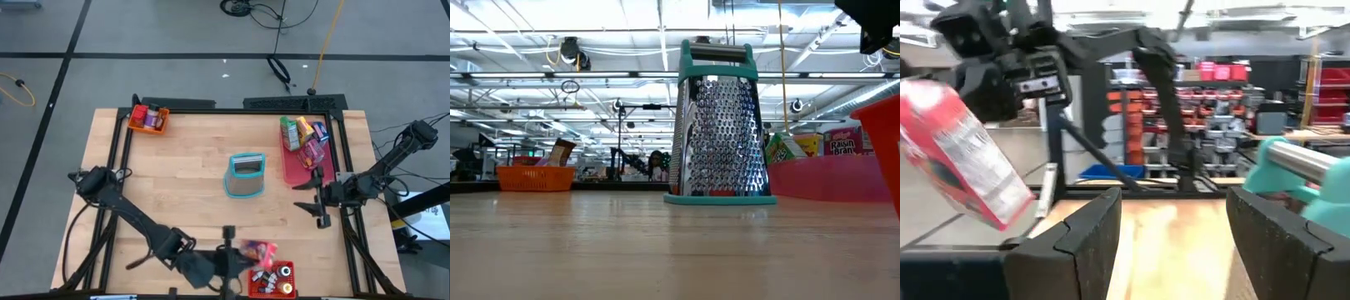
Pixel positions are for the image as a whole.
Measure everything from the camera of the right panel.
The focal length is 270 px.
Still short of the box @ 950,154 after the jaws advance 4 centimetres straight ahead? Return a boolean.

True

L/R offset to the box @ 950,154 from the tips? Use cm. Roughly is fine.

Left by 15 centimetres.

